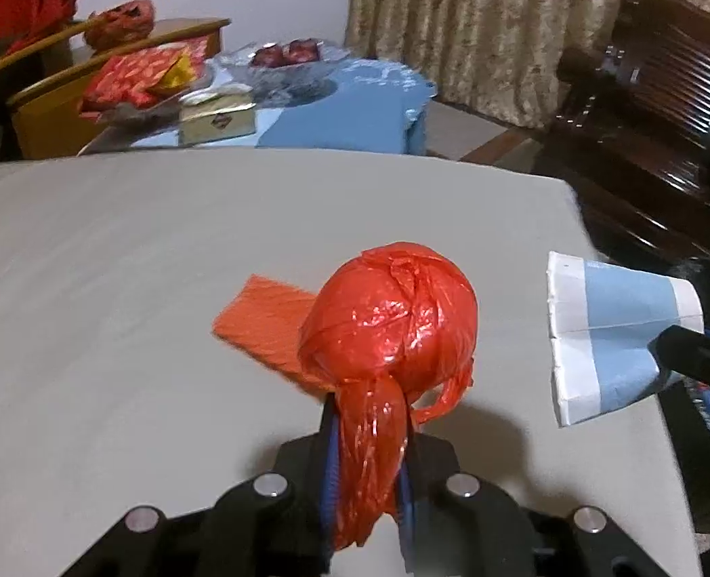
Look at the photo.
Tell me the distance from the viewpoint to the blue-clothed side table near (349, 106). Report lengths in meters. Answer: 0.727 meters
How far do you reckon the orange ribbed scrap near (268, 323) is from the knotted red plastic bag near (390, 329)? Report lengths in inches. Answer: 9.1 inches
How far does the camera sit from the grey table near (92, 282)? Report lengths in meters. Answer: 0.381 meters
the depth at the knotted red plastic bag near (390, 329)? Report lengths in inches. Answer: 4.5 inches
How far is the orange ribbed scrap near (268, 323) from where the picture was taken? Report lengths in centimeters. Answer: 33.1 centimeters
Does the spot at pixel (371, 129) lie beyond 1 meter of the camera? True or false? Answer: false
